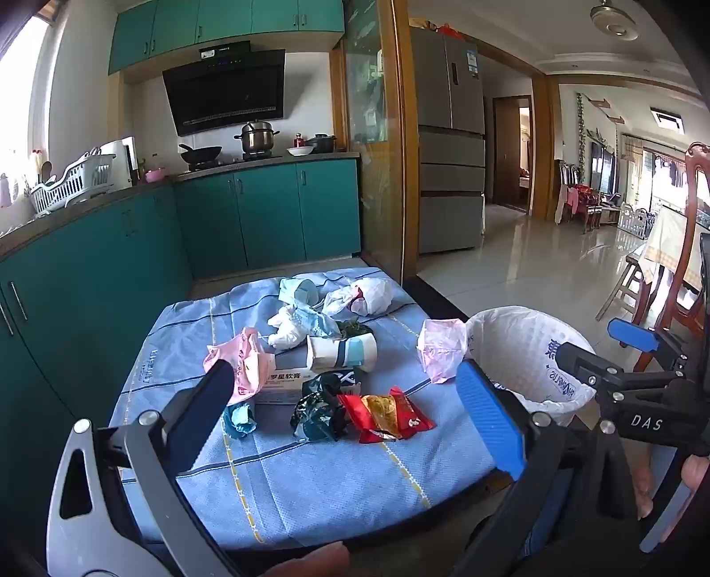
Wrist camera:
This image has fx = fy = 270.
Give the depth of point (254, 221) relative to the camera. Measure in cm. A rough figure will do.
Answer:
174 cm
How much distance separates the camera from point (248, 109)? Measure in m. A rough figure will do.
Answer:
1.73 m
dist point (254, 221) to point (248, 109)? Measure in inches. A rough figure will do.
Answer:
38 in
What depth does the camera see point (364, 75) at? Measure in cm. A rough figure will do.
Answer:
139 cm
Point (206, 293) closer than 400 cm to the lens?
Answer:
yes
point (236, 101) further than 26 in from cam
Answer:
yes
